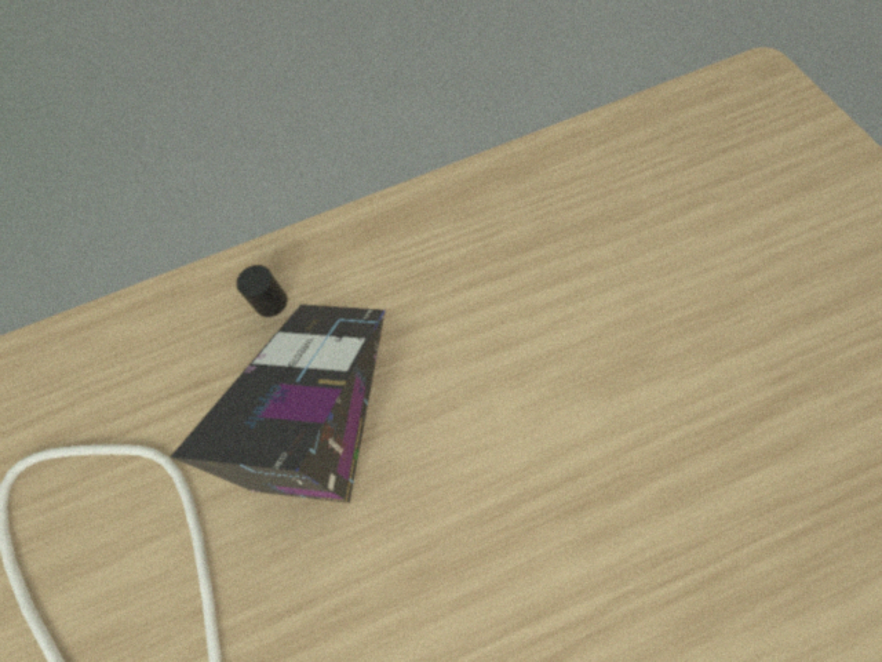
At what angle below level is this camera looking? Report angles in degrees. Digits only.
64
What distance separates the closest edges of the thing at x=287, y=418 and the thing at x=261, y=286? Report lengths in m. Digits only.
0.009
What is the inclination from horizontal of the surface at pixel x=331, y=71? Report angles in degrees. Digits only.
0
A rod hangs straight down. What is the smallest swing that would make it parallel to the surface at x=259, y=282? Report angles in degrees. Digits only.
89
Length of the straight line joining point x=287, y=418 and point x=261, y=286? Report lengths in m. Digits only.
0.106
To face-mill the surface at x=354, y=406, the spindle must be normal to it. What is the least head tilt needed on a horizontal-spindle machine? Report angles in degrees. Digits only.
0
